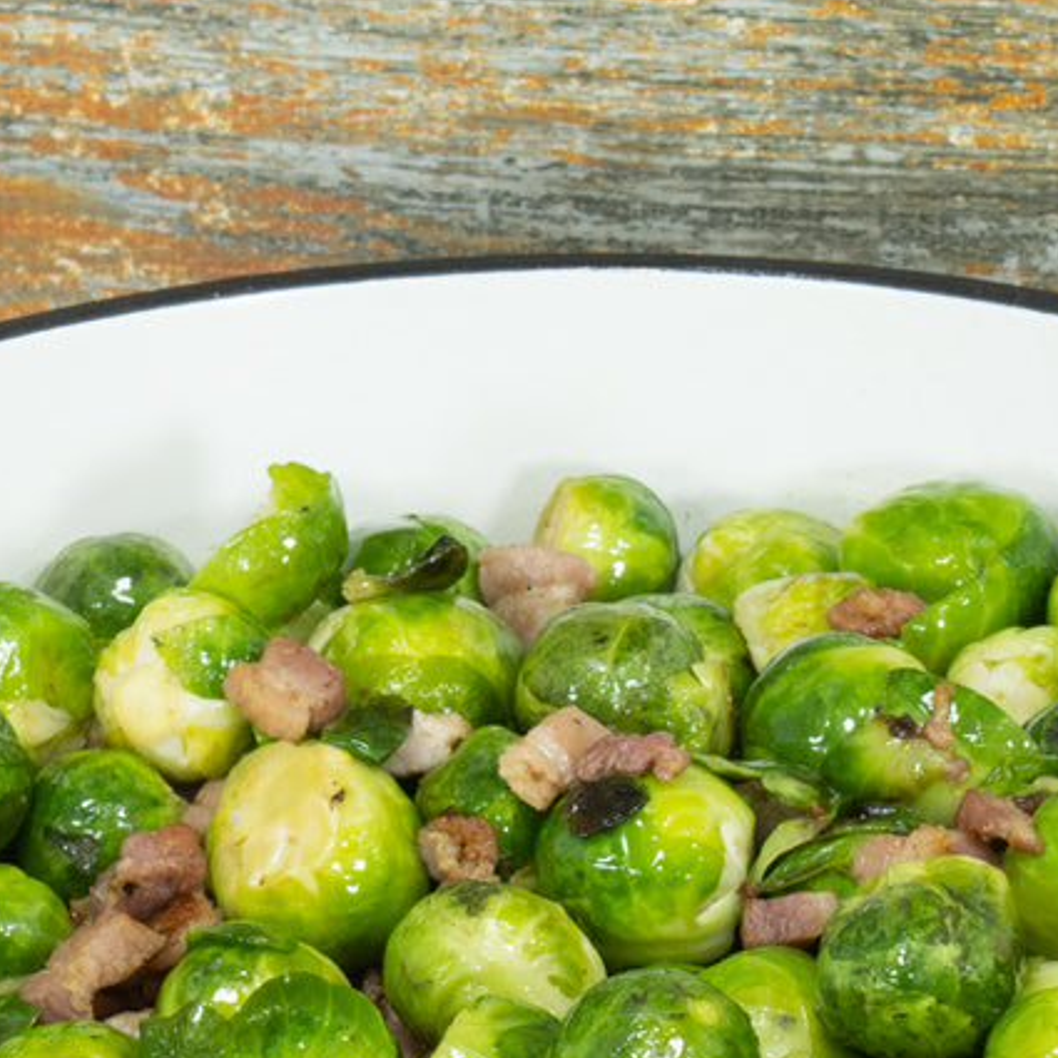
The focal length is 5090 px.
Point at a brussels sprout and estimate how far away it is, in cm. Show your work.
Pixel: (860, 725)
Opposite edges: (760, 678), (974, 777)
Span in pixels = √((974 − 760)² + (777 − 678)²) = 236 px
Physical span ≈ 3.3 cm
Distance from the camera = focal length × physical span ÷ span in pixels = 5090 × 3.3 ÷ 236 = 71.2 cm
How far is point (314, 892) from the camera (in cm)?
70.6
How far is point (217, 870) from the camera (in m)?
0.718
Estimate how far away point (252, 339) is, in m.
0.763
